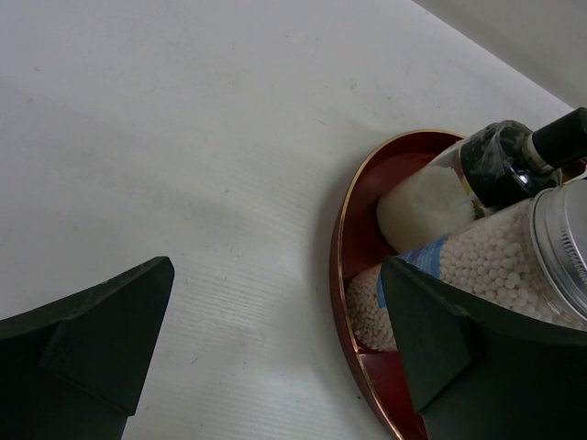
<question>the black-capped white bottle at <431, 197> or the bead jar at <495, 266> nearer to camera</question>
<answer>The bead jar is in front.</answer>
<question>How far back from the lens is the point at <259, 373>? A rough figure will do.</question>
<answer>Maybe 212 millimetres.</answer>
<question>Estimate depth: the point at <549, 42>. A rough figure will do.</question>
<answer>Estimated at 500 millimetres.</answer>
